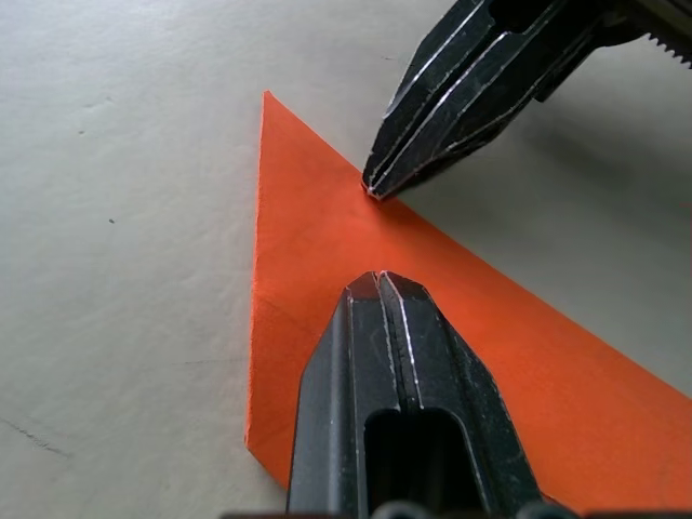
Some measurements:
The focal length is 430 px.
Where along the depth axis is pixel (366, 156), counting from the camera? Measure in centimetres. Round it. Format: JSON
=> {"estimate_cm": 13}
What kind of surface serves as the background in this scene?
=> It is a plain, pale grey surface with a few small dark marks and scuffs.
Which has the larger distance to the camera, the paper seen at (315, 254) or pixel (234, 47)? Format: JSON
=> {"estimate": "pixel (234, 47)"}
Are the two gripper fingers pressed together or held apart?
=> Held apart
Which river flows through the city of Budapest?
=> The Danube flows through Budapest.
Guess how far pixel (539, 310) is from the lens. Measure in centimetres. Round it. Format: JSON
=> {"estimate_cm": 11}
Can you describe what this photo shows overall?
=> Two black, tapered gripper fingers are seen close up, one from the bottom and one from the upper right. Between and beneath them is a flat, bright orange piece of material with a pointed corner, resting on a plain pale grey surface.
